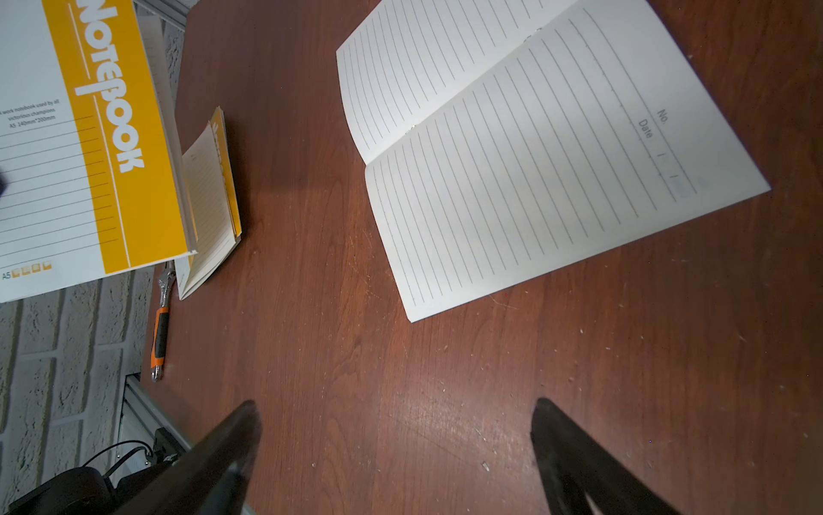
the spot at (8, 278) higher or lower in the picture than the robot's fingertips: higher
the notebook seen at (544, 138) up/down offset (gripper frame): 7 centimeters up
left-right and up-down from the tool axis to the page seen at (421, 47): 1 centimeter to the right, 12 centimeters up
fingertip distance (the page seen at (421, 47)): 25 centimeters
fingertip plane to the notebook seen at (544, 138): 13 centimeters
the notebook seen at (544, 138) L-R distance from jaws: 9 centimeters to the right
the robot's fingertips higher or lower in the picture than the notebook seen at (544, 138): lower
